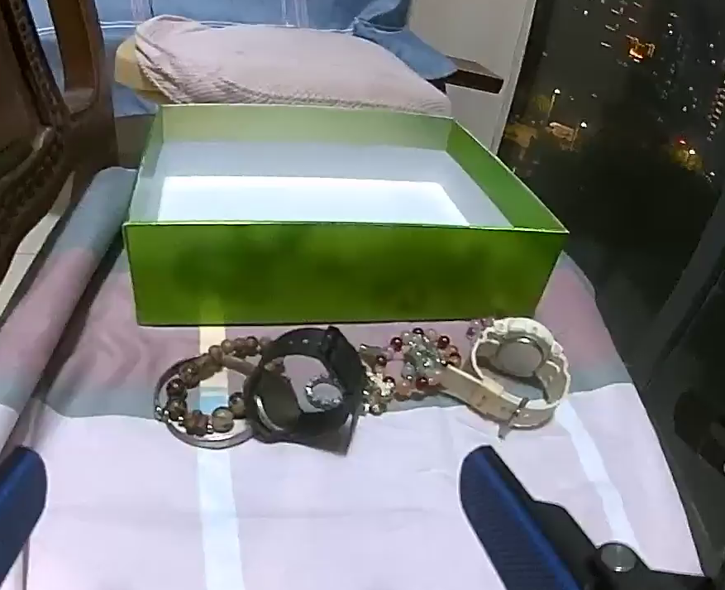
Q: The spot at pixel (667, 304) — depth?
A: ~791 mm.
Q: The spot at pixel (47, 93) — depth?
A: ~252 mm.
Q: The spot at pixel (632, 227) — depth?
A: ~943 mm.
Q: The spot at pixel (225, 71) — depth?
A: ~475 mm.
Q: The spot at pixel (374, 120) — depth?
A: ~447 mm.
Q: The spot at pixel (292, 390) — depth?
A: ~260 mm.
